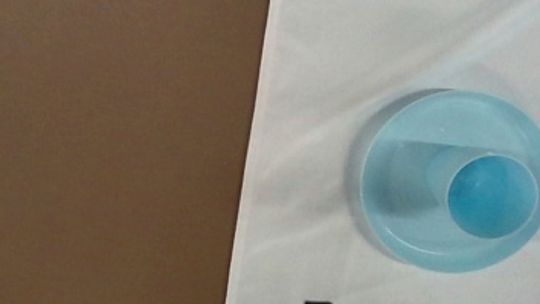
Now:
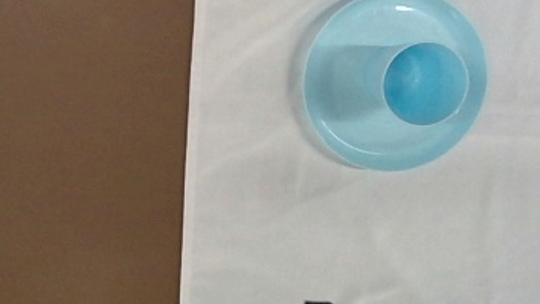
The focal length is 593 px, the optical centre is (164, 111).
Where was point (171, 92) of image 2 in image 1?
[226, 171]
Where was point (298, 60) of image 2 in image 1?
[357, 151]
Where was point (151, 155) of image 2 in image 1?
[200, 231]
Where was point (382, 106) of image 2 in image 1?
[441, 207]
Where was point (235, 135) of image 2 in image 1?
[287, 219]
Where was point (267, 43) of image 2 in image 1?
[328, 131]
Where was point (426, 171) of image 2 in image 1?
[480, 275]
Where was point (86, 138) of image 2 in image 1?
[136, 208]
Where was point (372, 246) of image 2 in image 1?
out of view
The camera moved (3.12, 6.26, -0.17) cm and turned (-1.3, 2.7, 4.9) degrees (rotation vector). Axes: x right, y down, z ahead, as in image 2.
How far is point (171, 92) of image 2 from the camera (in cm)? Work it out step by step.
Same point in image 1: (226, 171)
Lens distortion: small
Without the rotation = (226, 171) rotated by (1.3, -2.7, -4.9) degrees = (202, 153)
Shift in y = 153 - 92 = 61 px
Pixels from centre = 153 - 111 = 42 px
Depth = (focal length · move down - pixels from centre · move ahead) / shift = (593 · 6.26 - 42 · (-0.17)) / 61 = (3712.18 - (-7.14)) / 61 = 3719.32 / 61 = 61.0 cm
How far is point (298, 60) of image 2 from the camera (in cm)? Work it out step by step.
Same point in image 1: (357, 151)
Lens distortion: small
Without the rotation = (357, 151) rotated by (1.3, -2.7, -4.9) degrees = (328, 122)
Shift in y = 122 - 60 = 62 px
Pixels from centre = 122 - 111 = 11 px
Depth = (focal length · move down - pixels from centre · move ahead) / shift = (593 · 6.26 - 11 · (-0.17)) / 62 = (3712.18 - (-1.87)) / 62 = 3714.05 / 62 = 59.9 cm
